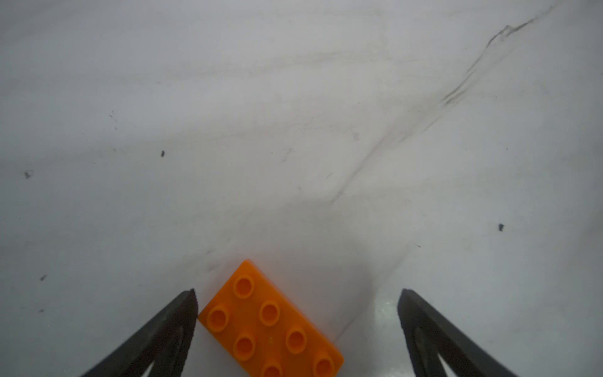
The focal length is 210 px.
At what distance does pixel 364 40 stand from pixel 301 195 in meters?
0.11

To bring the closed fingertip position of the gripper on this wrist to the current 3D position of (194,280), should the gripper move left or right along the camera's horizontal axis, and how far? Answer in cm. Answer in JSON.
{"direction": "left", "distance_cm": 5.3}

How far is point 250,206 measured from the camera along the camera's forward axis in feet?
0.38

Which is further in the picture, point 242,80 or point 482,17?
point 482,17

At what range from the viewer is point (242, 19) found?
0.472ft

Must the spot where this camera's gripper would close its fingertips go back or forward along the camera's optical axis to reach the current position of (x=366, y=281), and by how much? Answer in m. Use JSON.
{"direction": "forward", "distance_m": 0.019}

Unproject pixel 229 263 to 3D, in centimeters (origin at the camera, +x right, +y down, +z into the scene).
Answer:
(-3.6, 3.9, 11.0)

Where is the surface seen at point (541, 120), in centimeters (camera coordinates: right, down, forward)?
(16.8, -4.1, 14.6)

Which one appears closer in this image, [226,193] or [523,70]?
[226,193]

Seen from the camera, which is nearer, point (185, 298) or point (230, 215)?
point (185, 298)

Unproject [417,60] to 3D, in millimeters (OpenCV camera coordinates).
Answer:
(83, -81, 149)

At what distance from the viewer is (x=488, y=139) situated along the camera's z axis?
0.14 metres

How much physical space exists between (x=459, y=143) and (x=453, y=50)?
69 millimetres

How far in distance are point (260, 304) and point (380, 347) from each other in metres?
0.07

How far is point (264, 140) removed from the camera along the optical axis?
0.13 meters

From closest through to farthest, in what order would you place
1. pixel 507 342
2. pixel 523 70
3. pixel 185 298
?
pixel 185 298 < pixel 507 342 < pixel 523 70

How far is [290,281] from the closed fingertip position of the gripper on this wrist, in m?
0.02

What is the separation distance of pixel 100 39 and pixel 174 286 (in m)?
0.15

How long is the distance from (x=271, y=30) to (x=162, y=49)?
0.07 metres

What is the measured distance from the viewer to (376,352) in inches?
4.22

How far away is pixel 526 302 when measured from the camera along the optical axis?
0.12 meters

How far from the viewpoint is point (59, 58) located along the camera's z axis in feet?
0.41

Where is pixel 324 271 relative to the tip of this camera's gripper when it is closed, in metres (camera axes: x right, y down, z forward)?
(0.014, -0.007, 0.018)

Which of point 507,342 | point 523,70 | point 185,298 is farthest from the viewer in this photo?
point 523,70

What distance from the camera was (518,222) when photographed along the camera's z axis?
0.13 metres

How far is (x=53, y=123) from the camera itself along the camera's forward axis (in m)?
0.12

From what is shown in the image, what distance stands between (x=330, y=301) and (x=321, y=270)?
0.01 meters
